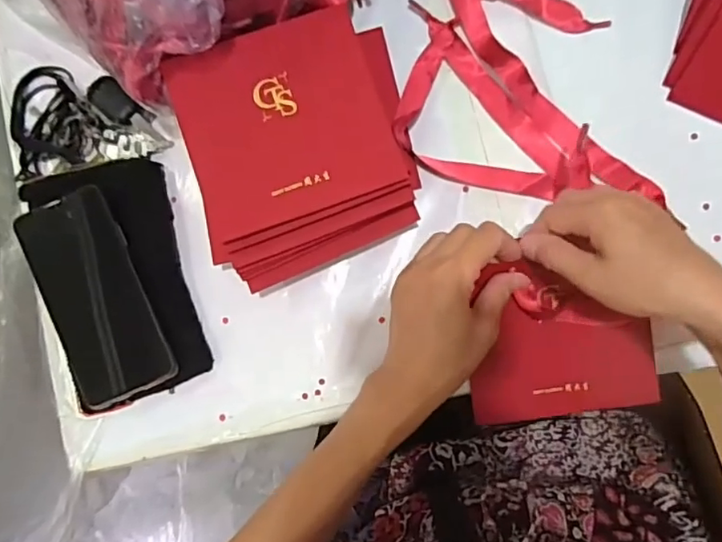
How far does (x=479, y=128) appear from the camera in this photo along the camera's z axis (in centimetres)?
44.7

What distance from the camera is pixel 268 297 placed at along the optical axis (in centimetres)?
46.0

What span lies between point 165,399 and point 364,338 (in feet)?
0.570

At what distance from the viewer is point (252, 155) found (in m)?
0.396

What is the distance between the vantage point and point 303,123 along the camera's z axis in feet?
1.311

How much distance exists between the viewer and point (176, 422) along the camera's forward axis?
46.6 cm

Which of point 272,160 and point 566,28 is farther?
point 566,28

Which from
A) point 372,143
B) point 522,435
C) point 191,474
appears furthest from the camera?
point 191,474

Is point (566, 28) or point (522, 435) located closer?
point (566, 28)

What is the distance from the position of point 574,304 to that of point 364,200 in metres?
0.175

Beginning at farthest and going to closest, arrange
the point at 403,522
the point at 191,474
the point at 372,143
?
the point at 191,474 → the point at 403,522 → the point at 372,143

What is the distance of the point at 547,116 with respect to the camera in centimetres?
43.5

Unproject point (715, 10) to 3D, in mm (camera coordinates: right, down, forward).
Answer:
(254, -186, 388)

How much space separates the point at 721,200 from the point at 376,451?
12.91 inches

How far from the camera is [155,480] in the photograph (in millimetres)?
1326

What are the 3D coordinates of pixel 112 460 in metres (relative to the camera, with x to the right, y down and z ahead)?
(-0.208, 0.160, 0.471)

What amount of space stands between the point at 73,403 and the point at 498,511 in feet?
1.175

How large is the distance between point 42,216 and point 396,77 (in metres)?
0.300

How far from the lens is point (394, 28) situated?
47.2 cm

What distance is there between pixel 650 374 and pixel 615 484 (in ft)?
0.467

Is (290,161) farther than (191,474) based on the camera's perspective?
No

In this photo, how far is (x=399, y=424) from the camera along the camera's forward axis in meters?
0.334

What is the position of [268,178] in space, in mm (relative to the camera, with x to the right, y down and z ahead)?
(-64, -64, 393)
